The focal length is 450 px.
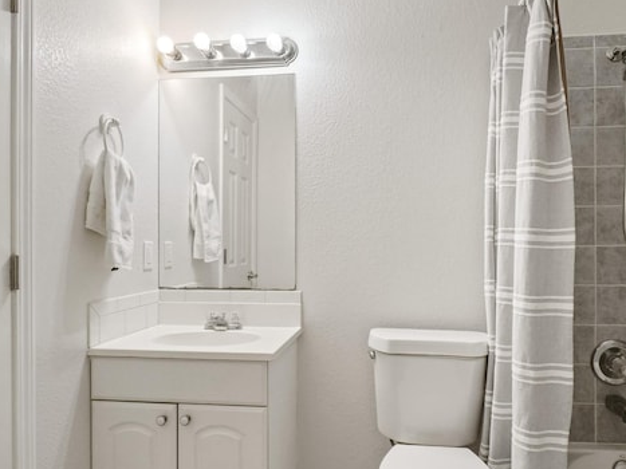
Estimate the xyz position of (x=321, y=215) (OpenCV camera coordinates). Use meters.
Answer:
(0.04, -0.08, 1.93)

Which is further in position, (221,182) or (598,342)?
(221,182)

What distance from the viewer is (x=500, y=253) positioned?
1430 mm

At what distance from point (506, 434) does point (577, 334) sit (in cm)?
56

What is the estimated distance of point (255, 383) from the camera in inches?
58.4

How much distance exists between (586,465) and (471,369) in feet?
1.85

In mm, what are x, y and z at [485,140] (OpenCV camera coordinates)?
(712, -388, 1819)

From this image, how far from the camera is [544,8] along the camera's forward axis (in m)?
1.23

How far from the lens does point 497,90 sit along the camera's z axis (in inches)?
63.5

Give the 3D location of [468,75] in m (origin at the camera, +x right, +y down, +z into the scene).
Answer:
(0.64, -0.65, 1.84)

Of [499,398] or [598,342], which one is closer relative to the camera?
[499,398]

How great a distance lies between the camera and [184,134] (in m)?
2.06

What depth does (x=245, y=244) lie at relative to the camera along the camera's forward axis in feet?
6.52

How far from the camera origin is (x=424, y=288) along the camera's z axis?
1842 millimetres

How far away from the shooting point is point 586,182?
170 cm

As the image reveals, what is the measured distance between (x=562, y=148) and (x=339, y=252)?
95cm

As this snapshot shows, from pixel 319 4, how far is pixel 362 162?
0.71 m

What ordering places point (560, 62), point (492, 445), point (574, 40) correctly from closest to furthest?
1. point (560, 62)
2. point (492, 445)
3. point (574, 40)

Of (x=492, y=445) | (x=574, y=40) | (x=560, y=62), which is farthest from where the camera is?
(x=574, y=40)

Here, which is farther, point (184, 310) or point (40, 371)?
point (184, 310)

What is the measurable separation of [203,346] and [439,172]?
1.21m

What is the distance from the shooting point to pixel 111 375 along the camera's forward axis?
157 centimetres

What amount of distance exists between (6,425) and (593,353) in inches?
77.7
